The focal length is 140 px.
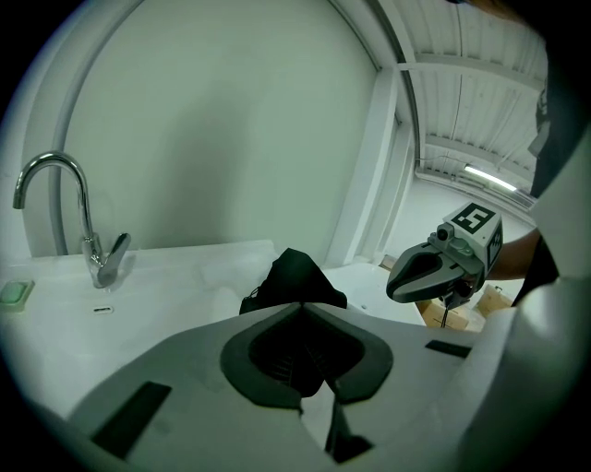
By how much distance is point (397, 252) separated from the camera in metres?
3.122

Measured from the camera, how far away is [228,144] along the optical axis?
39.6 cm

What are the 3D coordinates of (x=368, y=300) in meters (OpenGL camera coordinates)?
(0.693, -0.644, -1.208)

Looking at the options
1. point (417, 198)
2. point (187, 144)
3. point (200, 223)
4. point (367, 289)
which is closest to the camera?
point (187, 144)

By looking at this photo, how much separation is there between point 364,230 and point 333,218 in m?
0.834

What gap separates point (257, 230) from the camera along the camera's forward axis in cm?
62.1

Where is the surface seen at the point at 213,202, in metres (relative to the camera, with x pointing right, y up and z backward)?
(-0.298, 0.118, -0.444)

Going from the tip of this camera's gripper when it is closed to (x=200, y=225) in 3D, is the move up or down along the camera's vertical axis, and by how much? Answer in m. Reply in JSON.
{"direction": "up", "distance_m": 0.090}

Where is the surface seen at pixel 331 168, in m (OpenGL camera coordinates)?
(0.207, 0.424, -0.814)

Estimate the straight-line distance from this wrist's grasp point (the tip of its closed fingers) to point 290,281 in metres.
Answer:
0.190

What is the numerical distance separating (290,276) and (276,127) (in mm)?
563

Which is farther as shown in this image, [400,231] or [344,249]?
[400,231]

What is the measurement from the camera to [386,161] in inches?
58.98

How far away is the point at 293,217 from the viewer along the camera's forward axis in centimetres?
75.2

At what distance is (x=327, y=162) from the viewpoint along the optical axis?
77.2 cm

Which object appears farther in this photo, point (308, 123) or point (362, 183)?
point (362, 183)

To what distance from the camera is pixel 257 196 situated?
0.556 metres

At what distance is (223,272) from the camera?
359 mm

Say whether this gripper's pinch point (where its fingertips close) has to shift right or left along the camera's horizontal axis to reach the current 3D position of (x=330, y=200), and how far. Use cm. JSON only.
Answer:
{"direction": "right", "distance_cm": 21.6}

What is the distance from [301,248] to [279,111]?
762mm

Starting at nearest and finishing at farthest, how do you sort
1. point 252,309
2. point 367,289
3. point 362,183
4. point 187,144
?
point 252,309
point 187,144
point 362,183
point 367,289

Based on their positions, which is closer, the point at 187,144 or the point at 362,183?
the point at 187,144

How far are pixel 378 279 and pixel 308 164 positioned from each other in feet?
4.283

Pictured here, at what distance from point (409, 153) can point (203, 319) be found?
3.446m

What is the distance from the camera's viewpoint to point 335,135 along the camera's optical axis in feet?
2.375

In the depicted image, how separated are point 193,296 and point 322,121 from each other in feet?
3.000

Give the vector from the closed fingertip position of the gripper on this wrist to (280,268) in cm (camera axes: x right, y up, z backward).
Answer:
(-5.0, -2.6, -21.5)
